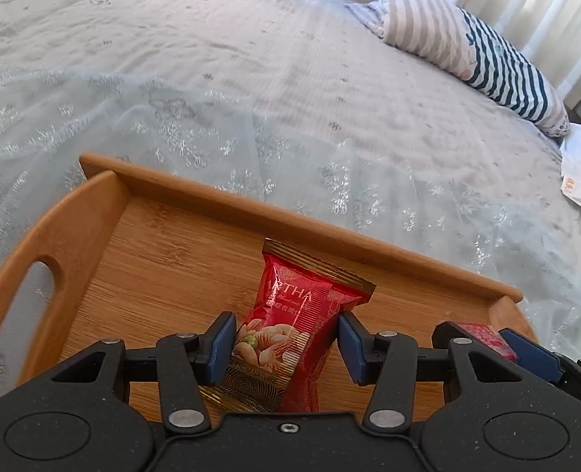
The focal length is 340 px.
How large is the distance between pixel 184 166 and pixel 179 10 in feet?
1.431

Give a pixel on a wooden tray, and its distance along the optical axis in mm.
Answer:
(181,241), 200 mm

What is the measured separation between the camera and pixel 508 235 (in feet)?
1.058

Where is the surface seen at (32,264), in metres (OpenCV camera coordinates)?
(-0.128, 0.014, 0.134)

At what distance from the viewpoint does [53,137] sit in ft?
0.674

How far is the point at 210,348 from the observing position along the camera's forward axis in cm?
10.3

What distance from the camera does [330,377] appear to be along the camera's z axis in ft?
0.590

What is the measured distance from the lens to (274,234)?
222mm

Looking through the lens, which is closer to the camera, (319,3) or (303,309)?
(303,309)

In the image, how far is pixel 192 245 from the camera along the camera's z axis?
7.88 inches

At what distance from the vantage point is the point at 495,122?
74.1cm

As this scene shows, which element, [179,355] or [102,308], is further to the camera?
[102,308]

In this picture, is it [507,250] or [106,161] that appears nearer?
[106,161]

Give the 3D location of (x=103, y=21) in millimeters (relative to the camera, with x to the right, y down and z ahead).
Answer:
(-280, -322, 381)

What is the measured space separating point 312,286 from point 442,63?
972 millimetres

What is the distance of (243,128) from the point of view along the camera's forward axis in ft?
0.982

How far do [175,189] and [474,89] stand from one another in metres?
1.038

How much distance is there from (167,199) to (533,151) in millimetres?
949
